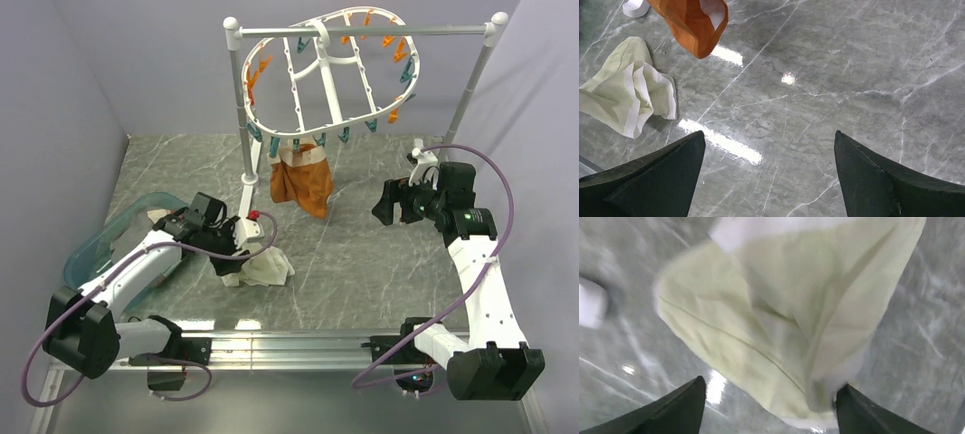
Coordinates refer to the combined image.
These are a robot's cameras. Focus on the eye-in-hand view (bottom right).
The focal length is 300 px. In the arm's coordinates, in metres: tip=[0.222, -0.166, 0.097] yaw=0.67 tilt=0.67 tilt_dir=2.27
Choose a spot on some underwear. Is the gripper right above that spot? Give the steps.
Underwear: at (791, 305)
Spot straight below the gripper: (778, 352)
Gap right in the image ≈ 0.009 m
Gap up in the image ≈ 0.039 m
Image right, in the arm's axes = (cos(yaw), sin(yaw)) = (cos(0.67), sin(0.67)) = (0.784, 0.621)
Image up, in the arm's axes = (-sin(yaw), cos(yaw)) = (-0.621, 0.784)
Move = gap right × image right + gap up × image up = 0.009 × (0.784, 0.621) + 0.039 × (-0.621, 0.784) = (-0.017, 0.036) m
Goal = tip + move = (0.222, -0.166) + (-0.017, 0.036) = (0.205, -0.130) m
Distance to move = √((-0.017)² + 0.036²) = 0.040 m
Lined up (within 0.02 m)? 0.040 ≥ 0.02, so no
